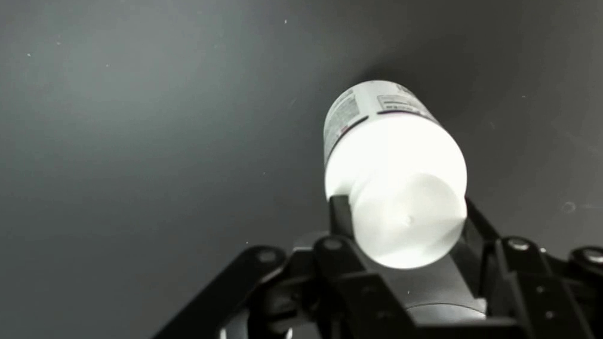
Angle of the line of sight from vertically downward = 25 degrees
